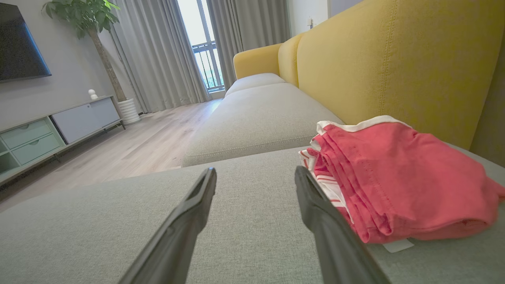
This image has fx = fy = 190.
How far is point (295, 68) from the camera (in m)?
1.524
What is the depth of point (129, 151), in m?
1.841
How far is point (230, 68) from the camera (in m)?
3.392
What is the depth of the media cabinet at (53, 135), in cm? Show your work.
Physical span ≈ 36.1 cm
Endpoints: (44, 115), (61, 151)
Span in pixels = √((61 - 44)² + (151 - 115)²) = 40 px
Depth = focal length · physical span / span in pixels = 190 · 36.1 / 40 = 171.5 cm
